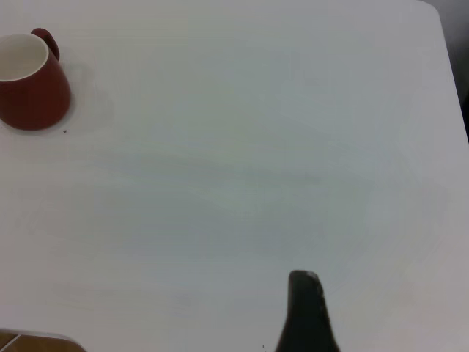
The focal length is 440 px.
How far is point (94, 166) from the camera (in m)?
0.540
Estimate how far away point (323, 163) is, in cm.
55.2
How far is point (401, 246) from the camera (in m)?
0.501
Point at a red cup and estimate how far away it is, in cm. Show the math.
Position in the image: (34, 87)
Edge pixels: (35, 29), (35, 129)
Apparent size = 129 - 29 = 100 px
Actual size ~ 12.2 cm
Distance from the camera = focal length * actual size / apparent size = 440 * 12.2 / 100 = 53.7 cm
